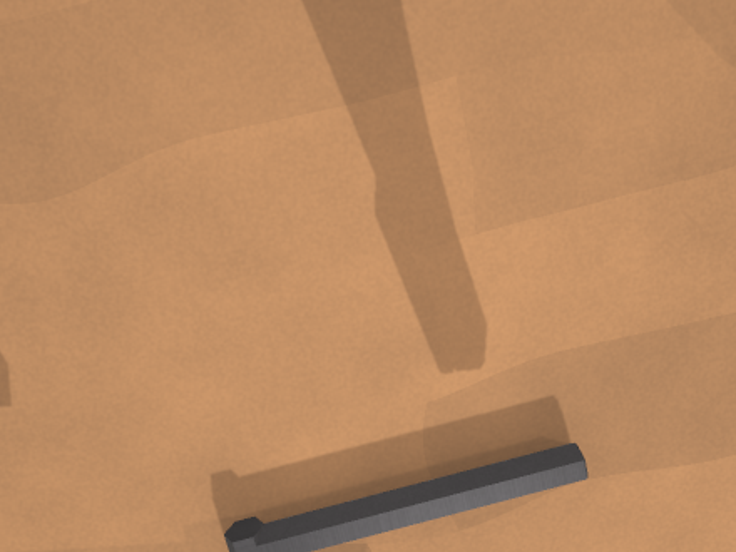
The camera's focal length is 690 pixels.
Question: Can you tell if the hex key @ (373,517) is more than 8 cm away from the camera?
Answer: Yes

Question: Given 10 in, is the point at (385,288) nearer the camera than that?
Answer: Yes

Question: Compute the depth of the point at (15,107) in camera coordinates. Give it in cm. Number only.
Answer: 9.8

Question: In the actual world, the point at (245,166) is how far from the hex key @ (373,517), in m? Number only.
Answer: 0.060

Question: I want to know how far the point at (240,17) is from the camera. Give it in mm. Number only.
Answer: 99

